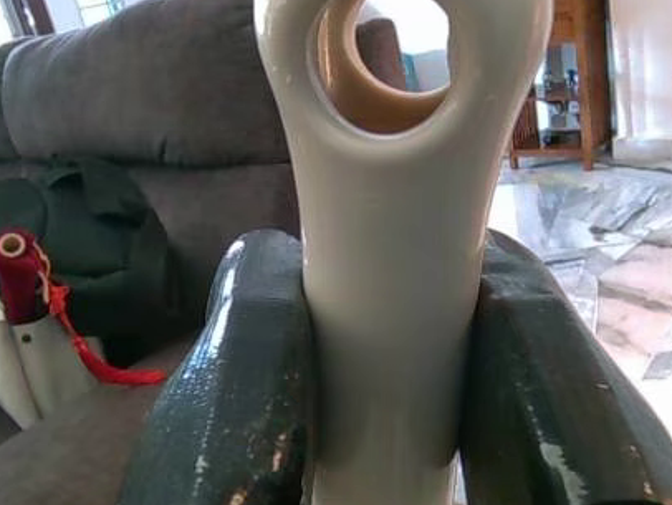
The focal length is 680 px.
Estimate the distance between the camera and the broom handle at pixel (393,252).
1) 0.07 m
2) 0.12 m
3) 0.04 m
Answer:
1) 0.07 m
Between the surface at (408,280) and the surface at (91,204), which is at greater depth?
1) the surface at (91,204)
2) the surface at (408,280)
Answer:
1) the surface at (91,204)
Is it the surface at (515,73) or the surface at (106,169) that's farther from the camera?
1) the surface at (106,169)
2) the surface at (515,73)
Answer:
1) the surface at (106,169)
